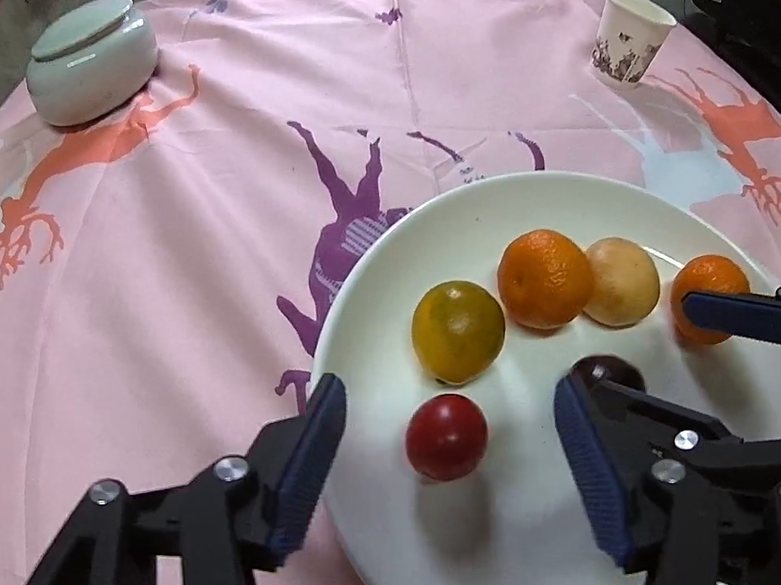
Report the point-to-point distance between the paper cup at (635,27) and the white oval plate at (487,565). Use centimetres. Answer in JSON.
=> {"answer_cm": 40.4}
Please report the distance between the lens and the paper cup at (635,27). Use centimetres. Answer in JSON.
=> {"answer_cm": 33.6}
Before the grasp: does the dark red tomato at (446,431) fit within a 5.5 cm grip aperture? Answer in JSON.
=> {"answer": true}
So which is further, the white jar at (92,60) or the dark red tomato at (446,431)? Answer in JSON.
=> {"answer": "white jar"}
